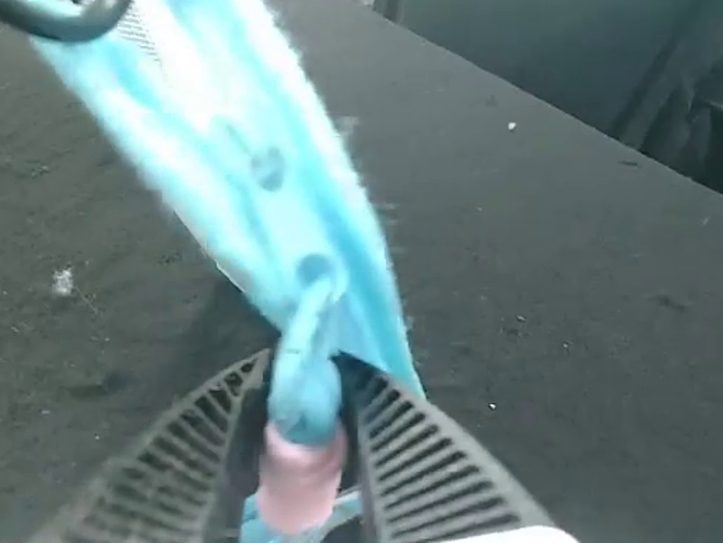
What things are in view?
There is a fuzzy light blue strip, a blue piece with a pink end, a dark curved piece at the top left, and ribbed black gripper fingers over a dark surface.
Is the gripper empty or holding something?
The gripper is holding something.
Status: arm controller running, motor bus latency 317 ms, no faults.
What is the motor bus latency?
317 ms
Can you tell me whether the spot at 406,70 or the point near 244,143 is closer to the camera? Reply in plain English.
Should be the point near 244,143.
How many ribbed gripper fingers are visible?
Two
